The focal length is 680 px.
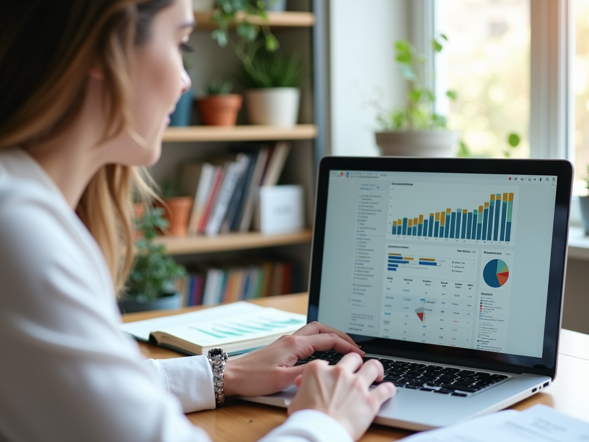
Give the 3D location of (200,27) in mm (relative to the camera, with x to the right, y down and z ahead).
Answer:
(-334, -687, 2426)

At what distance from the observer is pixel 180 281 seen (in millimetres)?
2365

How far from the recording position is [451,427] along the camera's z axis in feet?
2.45

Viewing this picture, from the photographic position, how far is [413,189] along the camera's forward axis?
1049mm

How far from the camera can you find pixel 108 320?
0.60 meters

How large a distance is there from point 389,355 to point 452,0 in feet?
5.42

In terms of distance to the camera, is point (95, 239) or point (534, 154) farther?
point (534, 154)

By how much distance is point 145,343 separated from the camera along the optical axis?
4.04ft

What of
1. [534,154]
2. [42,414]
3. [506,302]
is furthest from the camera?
[534,154]

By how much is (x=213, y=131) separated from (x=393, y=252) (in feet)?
4.49

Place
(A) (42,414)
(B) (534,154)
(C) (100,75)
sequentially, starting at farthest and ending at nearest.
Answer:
1. (B) (534,154)
2. (C) (100,75)
3. (A) (42,414)

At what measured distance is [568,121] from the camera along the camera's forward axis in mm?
1919

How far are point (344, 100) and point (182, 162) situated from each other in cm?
65

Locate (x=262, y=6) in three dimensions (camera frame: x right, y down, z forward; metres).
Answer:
(-0.11, -0.71, 2.25)

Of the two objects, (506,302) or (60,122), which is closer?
(60,122)

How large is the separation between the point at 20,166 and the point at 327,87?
6.19ft

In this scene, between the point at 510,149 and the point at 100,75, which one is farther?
the point at 510,149

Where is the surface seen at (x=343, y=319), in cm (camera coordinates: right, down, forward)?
(8, 16, 108)

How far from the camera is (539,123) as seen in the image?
197 cm

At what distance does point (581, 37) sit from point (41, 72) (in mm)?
1613

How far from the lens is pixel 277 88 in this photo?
241 cm

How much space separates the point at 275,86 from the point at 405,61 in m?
0.51

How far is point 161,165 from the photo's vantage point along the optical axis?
2.55 meters
